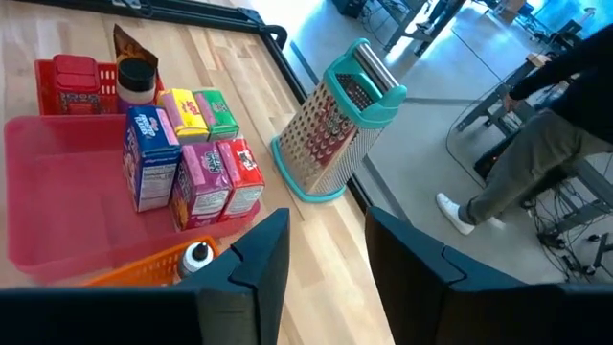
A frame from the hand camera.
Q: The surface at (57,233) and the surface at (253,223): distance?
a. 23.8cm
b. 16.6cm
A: a
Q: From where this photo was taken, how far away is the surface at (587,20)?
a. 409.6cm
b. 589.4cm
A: a
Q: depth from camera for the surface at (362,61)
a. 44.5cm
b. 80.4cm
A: a
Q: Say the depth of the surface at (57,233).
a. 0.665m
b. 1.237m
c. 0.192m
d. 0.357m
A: d
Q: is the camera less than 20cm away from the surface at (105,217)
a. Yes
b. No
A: b
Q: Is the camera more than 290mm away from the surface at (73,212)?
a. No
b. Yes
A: b
